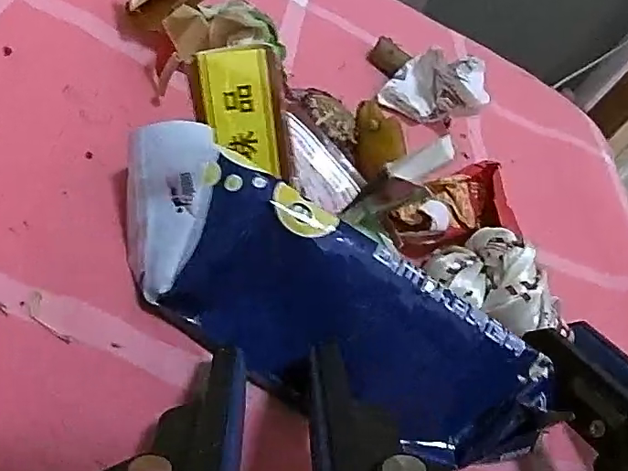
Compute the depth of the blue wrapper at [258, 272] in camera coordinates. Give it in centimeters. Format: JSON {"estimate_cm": 12.2}
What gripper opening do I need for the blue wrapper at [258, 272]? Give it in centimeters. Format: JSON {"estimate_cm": 4.2}
